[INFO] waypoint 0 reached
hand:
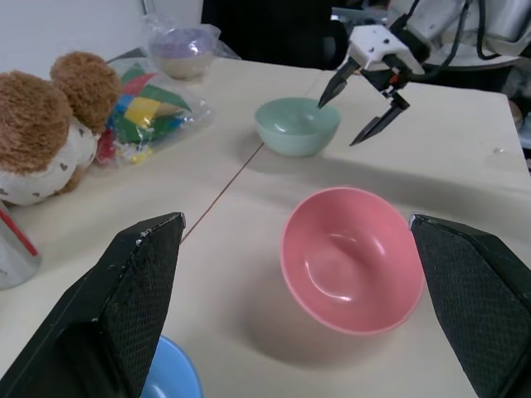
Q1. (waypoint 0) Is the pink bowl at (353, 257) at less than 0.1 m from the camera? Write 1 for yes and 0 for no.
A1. 0

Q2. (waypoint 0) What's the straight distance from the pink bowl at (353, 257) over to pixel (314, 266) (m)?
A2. 0.039 m.

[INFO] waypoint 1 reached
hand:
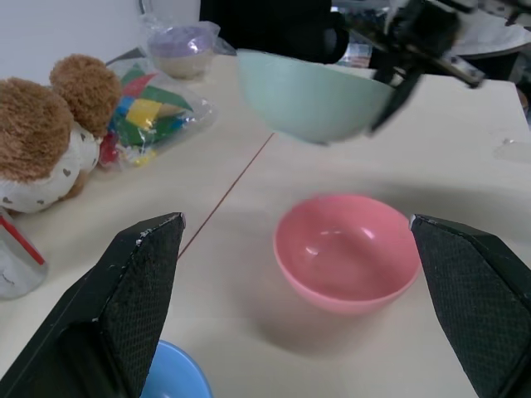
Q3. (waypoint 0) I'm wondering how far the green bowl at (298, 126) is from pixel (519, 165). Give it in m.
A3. 0.315 m.

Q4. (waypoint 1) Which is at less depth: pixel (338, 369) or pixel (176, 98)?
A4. Pixel (338, 369).

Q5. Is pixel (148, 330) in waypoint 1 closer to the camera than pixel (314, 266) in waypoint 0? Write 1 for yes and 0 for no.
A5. 1

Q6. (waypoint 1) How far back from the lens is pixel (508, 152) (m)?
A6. 0.447 m.

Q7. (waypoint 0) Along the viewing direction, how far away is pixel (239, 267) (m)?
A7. 0.319 m.

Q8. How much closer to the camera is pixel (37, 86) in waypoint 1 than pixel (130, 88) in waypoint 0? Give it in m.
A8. 0.193 m.

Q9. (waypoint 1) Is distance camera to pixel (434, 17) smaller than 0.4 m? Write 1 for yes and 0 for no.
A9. 1

